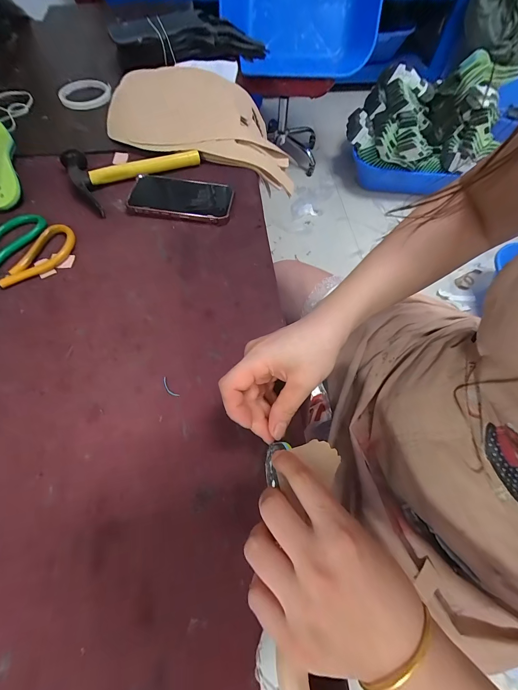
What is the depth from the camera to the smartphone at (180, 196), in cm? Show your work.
Opposite edges: (130, 193), (232, 204)
Real size across the view ≈ 15.3 cm
Size in the image = √((232 - 130)² + (204 - 193)²) = 103 px
Focal length ≈ 290 px
Depth = focal length × real size / size in the image = 290 × 15.3 / 103 = 43.1 cm
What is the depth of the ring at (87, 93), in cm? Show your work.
Opposite edges: (57, 95), (111, 95)
Real size across the view ≈ 10.3 cm
Size in the image = 111 - 57 = 54 px
Depth = focal length × real size / size in the image = 290 × 10.3 / 54 = 55.3 cm
